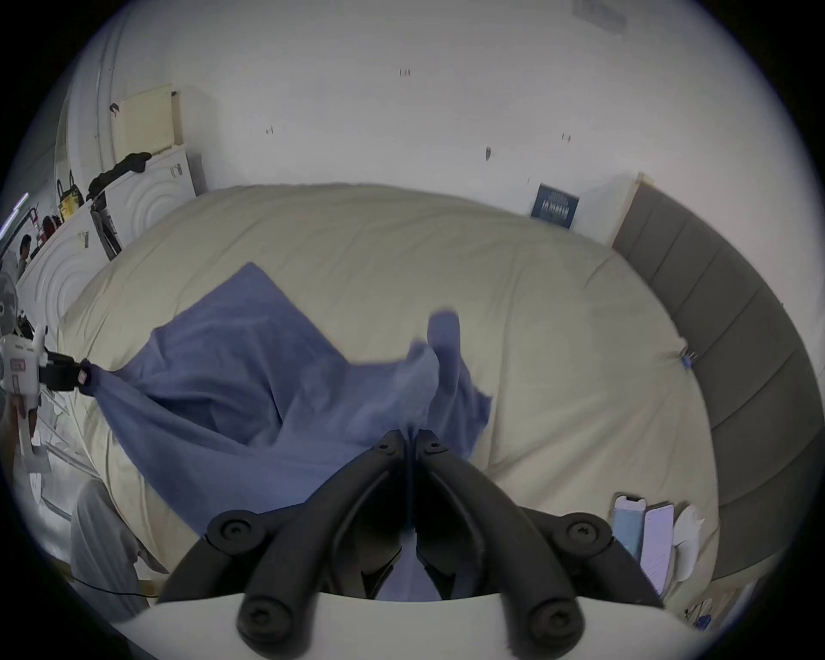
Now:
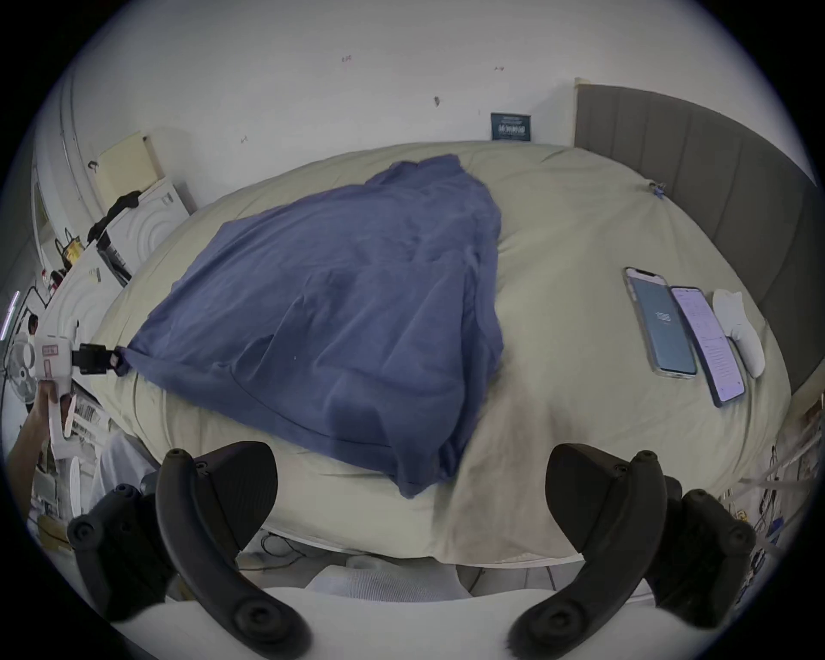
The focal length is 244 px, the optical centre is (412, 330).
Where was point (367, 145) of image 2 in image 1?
[399, 181]
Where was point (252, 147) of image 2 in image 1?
[278, 141]
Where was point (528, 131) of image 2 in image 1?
[571, 216]
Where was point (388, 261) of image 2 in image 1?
hidden
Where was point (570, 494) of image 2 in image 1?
on the gripper
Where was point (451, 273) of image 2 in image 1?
hidden
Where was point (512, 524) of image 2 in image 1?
out of view
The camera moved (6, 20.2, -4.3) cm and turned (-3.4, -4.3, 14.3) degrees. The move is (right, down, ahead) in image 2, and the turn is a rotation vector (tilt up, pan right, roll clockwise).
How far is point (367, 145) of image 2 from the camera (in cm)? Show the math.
Match in image 1: (399, 181)
Lens distortion: too large to triangulate
Depth ~ 89.0 cm
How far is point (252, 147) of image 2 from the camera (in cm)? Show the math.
Match in image 1: (278, 141)
Lens distortion: too large to triangulate
Depth ~ 85.7 cm
